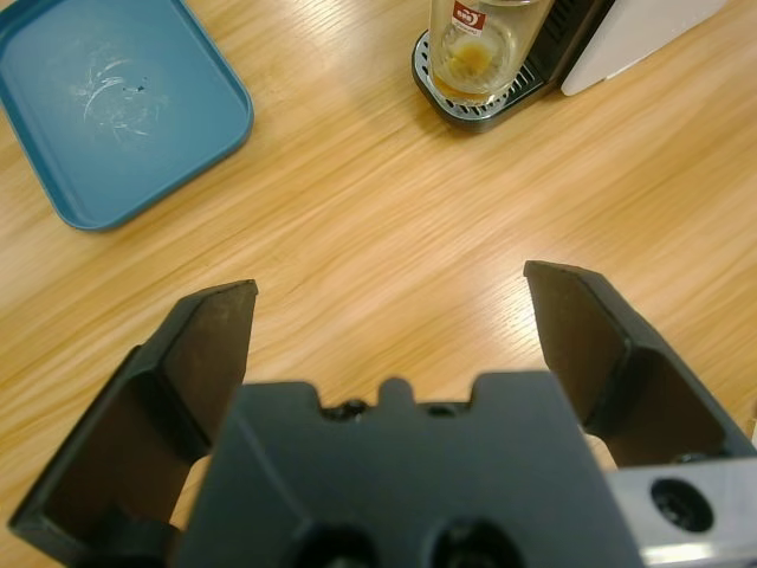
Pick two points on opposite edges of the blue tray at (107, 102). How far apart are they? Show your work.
Actual size ≈ 17.4 cm
Edges: (19, 143), (205, 31)
Size in the image = √((205 − 19)² + (143 − 31)²) = 217 px
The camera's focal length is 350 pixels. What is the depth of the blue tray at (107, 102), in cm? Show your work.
Distance = focal length × actual size / size in the image = 350 × 17.4 / 217 = 28.1 cm
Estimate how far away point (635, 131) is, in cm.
27.5
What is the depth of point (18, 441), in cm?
25.1
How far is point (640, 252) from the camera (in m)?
0.265
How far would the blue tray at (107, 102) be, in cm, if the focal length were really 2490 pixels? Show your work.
Distance = focal length × actual size / size in the image = 2490 × 17.4 / 217 = 199.7 cm
